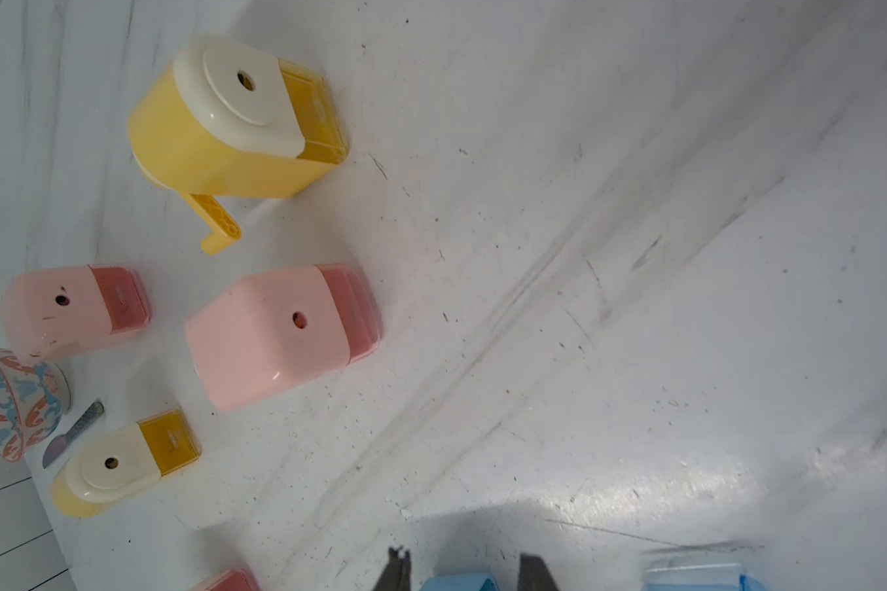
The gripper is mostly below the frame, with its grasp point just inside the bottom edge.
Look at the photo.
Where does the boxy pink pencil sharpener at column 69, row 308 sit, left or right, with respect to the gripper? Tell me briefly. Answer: That's left.
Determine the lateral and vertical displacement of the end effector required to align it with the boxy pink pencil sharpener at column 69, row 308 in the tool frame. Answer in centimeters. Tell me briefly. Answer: The gripper should go 30.6 cm left and 4.7 cm down.
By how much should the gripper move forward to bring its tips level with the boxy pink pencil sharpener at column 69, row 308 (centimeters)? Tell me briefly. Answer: Around 24.3 cm forward.
